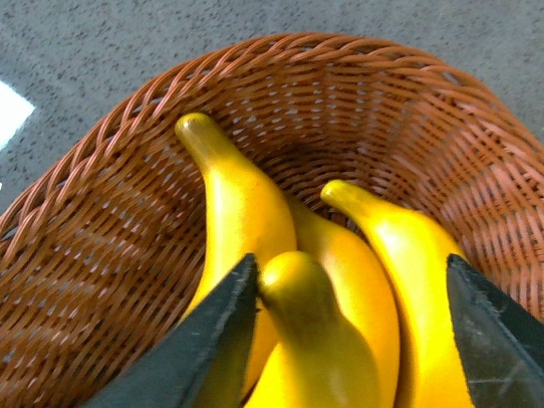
forward end effector travel left to the long banana at column 355, row 271: 5.5 centimetres.
wrist-cam fingertip alignment to the long banana at column 355, row 271: 0.7 centimetres right, then 5.4 centimetres down.
jaw tip to the basket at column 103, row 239 distance: 13.3 centimetres.
